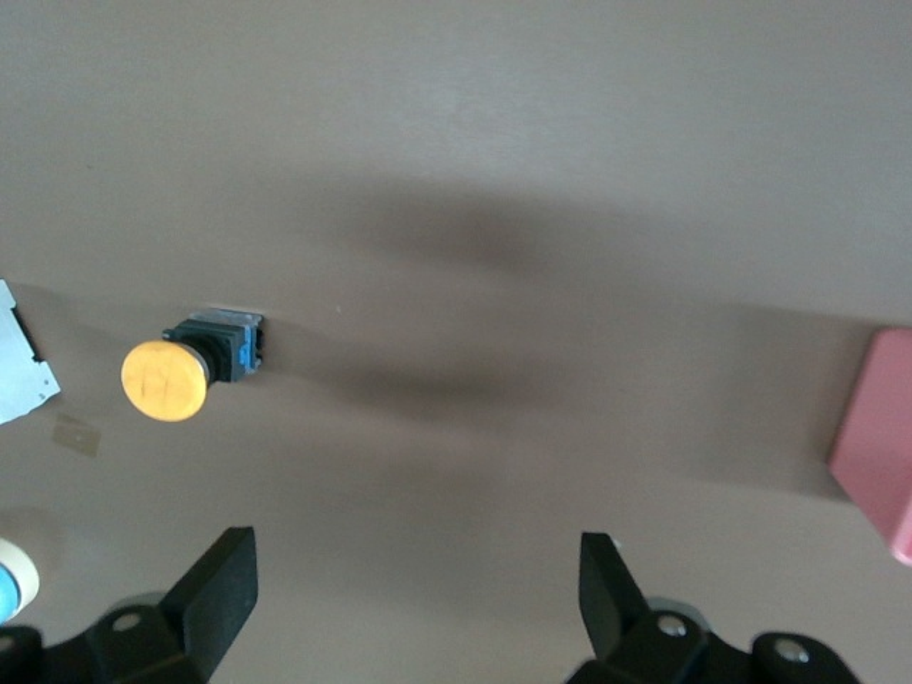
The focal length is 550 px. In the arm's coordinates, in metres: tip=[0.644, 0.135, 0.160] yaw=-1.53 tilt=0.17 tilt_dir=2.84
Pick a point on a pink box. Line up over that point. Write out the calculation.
Pink box: pixel (872, 452)
Going straight down, the gripper lands at: (454, 368)
Gap right in the image ≈ 0.225 m
Gap up in the image ≈ -0.036 m
Image right, in the arm's axes = (cos(yaw), sin(yaw)) = (cos(-1.53), sin(-1.53)) = (0.041, -0.999)
Image up, in the arm's axes = (-sin(yaw), cos(yaw)) = (0.999, 0.041)
Move = gap right × image right + gap up × image up = 0.225 × (0.041, -0.999) + (-0.036) × (0.999, 0.041) = (-0.027, -0.226) m
Target = tip + move = (0.644, 0.135) + (-0.027, -0.226) = (0.617, -0.091) m
Distance to move = √((-0.027)² + (-0.226)²) = 0.228 m
Lined up before moving (within 0.02 m)? 0.228 ≥ 0.02, so no
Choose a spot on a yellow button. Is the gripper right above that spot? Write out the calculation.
Yellow button: pixel (163, 374)
Going straight down, the gripper lands at: (454, 368)
Gap right in the image ≈ -0.127 m
Gap up in the image ≈ 0.024 m
Image right, in the arm's axes = (cos(yaw), sin(yaw)) = (cos(-1.53), sin(-1.53)) = (0.041, -0.999)
Image up, in the arm's axes = (-sin(yaw), cos(yaw)) = (0.999, 0.041)
Move = gap right × image right + gap up × image up = -0.127 × (0.041, -0.999) + 0.024 × (0.999, 0.041) = (0.019, 0.128) m
Target = tip + move = (0.644, 0.135) + (0.019, 0.128) = (0.663, 0.263) m
Distance to move = √(0.019² + 0.128²) = 0.129 m
Lined up (within 0.02 m)? 0.129 ≥ 0.02, so no
